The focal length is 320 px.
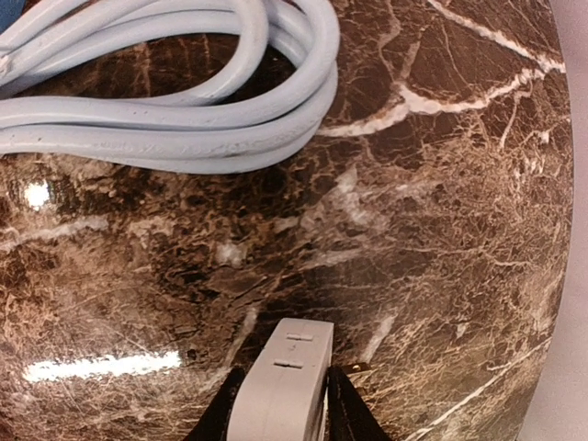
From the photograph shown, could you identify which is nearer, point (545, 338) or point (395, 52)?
point (395, 52)

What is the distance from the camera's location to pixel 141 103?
0.070 metres

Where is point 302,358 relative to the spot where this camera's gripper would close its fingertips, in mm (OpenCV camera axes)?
(4, -14, -13)

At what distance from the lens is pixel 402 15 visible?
92 millimetres

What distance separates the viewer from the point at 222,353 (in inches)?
4.00

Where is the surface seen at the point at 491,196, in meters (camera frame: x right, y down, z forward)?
(0.088, -0.011, 0.115)

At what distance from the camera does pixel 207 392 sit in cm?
10.3

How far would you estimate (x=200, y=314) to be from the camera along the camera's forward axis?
3.83 inches

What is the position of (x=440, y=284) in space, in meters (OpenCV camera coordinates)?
(0.063, 0.026, 0.117)

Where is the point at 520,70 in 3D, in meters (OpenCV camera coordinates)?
(0.111, -0.071, 0.108)

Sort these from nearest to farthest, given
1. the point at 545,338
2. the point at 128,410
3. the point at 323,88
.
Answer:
the point at 323,88 < the point at 128,410 < the point at 545,338

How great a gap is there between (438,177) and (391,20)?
2.37 inches

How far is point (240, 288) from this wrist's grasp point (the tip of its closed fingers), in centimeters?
3.4

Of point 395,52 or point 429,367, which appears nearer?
point 395,52

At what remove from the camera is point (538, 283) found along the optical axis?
0.448ft

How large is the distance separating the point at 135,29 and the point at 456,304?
15.4 centimetres

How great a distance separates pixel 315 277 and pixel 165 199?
0.177 feet

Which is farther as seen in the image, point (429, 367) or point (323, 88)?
point (429, 367)

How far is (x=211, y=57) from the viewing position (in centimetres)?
8.3

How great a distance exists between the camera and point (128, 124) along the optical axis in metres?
0.068

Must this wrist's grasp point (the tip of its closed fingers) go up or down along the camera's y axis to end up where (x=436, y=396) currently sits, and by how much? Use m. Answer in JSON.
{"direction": "down", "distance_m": 0.039}

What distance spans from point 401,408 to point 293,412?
0.098 meters

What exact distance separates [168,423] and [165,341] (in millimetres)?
41

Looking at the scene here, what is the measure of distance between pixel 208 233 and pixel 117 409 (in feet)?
0.272

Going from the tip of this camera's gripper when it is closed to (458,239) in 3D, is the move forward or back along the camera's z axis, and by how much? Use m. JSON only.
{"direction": "forward", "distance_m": 0.021}

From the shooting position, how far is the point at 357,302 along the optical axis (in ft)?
0.358

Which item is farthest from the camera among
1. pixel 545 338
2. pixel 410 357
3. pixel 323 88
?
pixel 545 338
